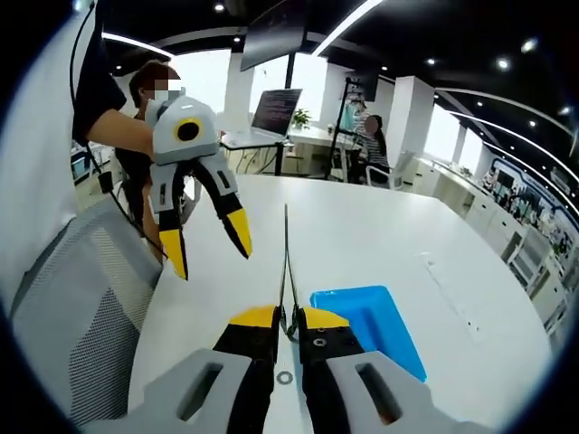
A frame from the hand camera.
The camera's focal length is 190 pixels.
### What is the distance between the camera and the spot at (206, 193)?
roughly 540 mm

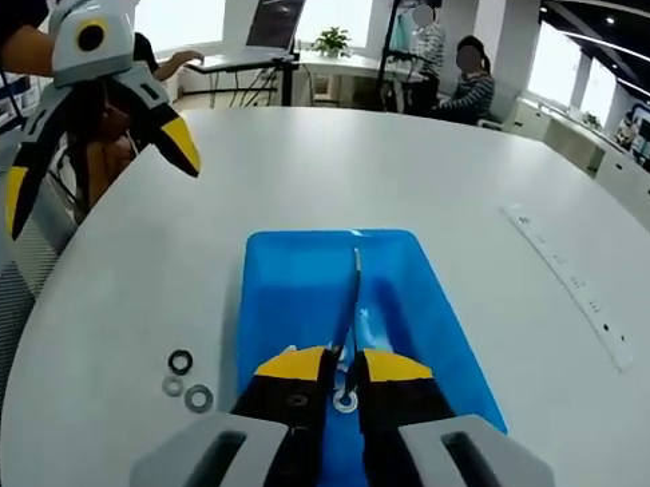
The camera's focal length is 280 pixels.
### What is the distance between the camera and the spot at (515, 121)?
roughly 2480 mm

